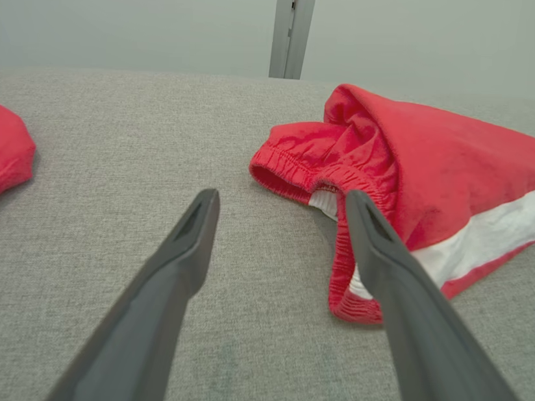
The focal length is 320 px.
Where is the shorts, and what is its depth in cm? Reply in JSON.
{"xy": [443, 167], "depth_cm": 17.8}
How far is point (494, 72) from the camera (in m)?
0.820
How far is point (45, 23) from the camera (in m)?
0.561
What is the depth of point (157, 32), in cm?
60.9
